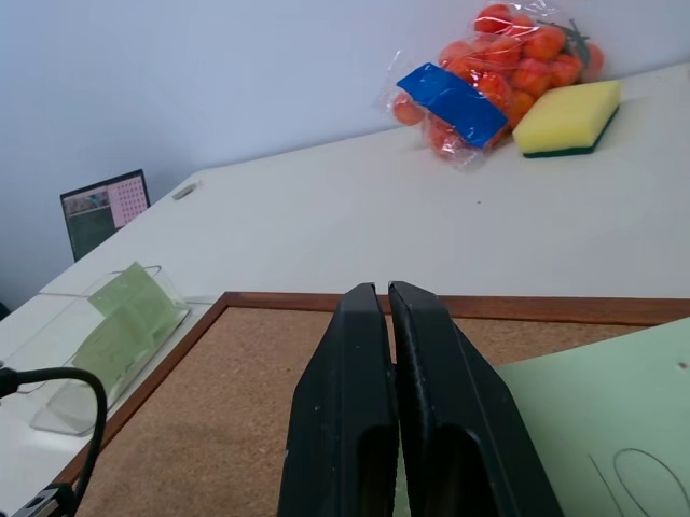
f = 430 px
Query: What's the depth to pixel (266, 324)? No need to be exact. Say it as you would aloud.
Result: Thirteen inches
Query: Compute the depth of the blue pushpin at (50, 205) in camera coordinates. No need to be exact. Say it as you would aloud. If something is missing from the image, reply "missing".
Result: missing
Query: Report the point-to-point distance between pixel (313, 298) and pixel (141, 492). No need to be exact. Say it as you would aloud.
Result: Six inches
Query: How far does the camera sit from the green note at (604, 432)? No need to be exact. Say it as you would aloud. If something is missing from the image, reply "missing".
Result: Three inches
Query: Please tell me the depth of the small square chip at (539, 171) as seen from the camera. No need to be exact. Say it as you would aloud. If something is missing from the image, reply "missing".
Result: missing
